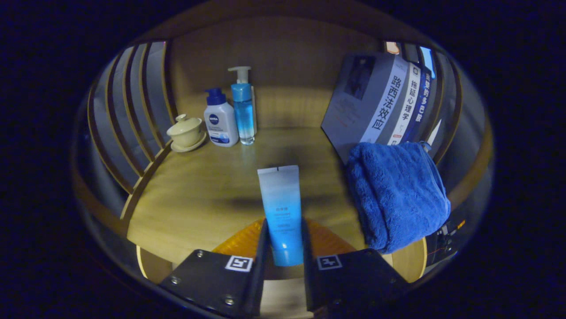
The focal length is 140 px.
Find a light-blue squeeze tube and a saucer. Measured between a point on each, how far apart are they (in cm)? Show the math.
Light-blue squeeze tube: at (281, 208), depth ≈ 12.2 cm
Saucer: at (191, 148), depth ≈ 25.8 cm
Offset across the image ≈ 21.5 cm
Depth offset = 25.8 - 12.2 = 13.6 cm
Straight-line distance = √(offset across the image² + depth offset²) = √(21.5² + 13.6²) = 25.4 cm
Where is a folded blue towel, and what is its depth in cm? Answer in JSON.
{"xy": [398, 195], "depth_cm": 12.6}
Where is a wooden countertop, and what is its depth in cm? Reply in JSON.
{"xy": [203, 195], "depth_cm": 19.1}
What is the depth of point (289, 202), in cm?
12.3
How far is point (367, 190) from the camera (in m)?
0.16
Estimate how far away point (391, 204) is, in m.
0.12
